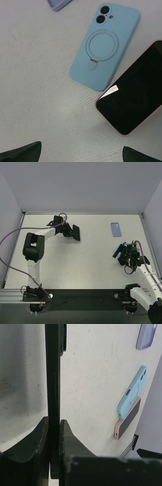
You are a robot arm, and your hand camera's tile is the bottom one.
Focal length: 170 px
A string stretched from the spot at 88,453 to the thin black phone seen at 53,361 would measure 2.2 in.
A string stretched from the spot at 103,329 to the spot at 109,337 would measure 1.1 in.
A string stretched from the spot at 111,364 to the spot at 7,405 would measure 8.7 in.
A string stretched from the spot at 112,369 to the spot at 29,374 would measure 8.1 in.
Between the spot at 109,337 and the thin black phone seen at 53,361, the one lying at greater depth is the spot at 109,337.
